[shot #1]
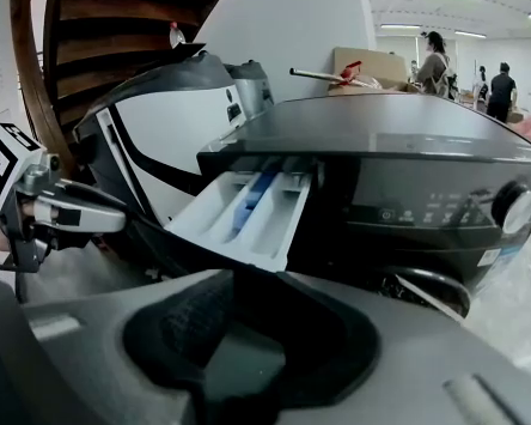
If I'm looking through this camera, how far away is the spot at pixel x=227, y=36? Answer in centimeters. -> The spot at pixel x=227, y=36 is at a depth of 110.4 cm.
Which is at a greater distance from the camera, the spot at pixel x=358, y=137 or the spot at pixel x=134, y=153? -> Ranking the spot at pixel x=358, y=137 and the spot at pixel x=134, y=153 by depth, the farther comes out as the spot at pixel x=134, y=153.
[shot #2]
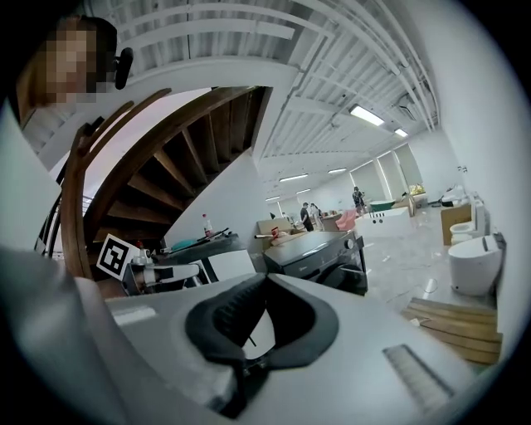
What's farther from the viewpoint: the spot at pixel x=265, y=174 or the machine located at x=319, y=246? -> Of the spot at pixel x=265, y=174 and the machine located at x=319, y=246, the more remote from the camera is the spot at pixel x=265, y=174.
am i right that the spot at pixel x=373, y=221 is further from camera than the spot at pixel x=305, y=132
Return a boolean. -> True
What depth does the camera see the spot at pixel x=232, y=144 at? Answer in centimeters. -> Seen from the camera, the spot at pixel x=232, y=144 lies at a depth of 182.2 cm.
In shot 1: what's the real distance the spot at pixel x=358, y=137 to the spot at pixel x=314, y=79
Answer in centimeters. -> Straight-line distance, the spot at pixel x=358, y=137 to the spot at pixel x=314, y=79: 148.9 cm.
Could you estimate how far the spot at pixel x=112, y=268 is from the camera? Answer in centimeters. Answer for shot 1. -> Seen from the camera, the spot at pixel x=112, y=268 lies at a depth of 130.2 cm.
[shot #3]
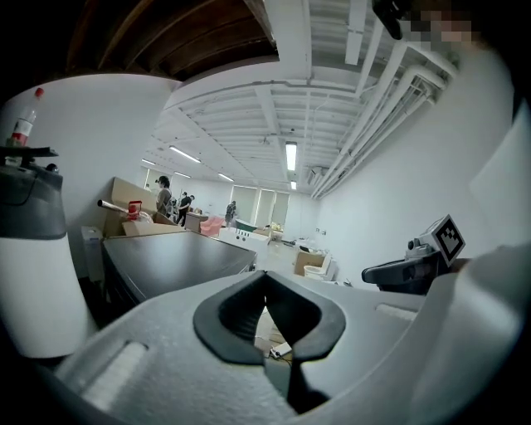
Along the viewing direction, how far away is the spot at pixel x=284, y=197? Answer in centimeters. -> The spot at pixel x=284, y=197 is at a depth of 524.9 cm.
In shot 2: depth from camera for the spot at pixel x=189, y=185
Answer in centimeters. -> The distance from the camera to the spot at pixel x=189, y=185 is 163.0 cm.
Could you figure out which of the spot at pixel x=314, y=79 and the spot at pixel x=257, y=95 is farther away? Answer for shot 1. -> Of the two, the spot at pixel x=314, y=79 and the spot at pixel x=257, y=95, the farther is the spot at pixel x=314, y=79.
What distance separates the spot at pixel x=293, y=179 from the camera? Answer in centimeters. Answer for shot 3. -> The spot at pixel x=293, y=179 is at a depth of 444.1 cm.
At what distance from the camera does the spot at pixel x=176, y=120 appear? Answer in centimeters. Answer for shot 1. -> Measured from the camera, the spot at pixel x=176, y=120 is 43.2 cm away.
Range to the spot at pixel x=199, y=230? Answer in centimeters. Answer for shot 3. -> The spot at pixel x=199, y=230 sits 431.6 cm from the camera.
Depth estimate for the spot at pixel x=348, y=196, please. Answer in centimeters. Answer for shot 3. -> The range from the camera to the spot at pixel x=348, y=196 is 252.4 cm.
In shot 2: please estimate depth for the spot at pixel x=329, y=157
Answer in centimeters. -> From the lens, the spot at pixel x=329, y=157 is about 411.2 cm away.
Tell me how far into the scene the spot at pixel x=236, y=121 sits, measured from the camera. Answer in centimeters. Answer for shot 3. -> The camera's distance to the spot at pixel x=236, y=121 comes out to 205.1 cm.
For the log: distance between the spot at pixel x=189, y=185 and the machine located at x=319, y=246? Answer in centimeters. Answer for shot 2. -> The actual distance between the spot at pixel x=189, y=185 and the machine located at x=319, y=246 is close to 179.8 cm.
